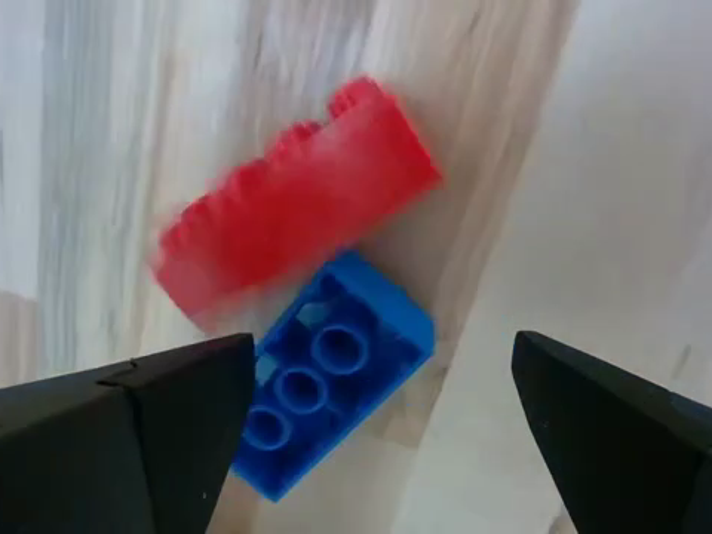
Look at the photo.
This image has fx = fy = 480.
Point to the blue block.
[328, 373]
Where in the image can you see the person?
Person not visible.
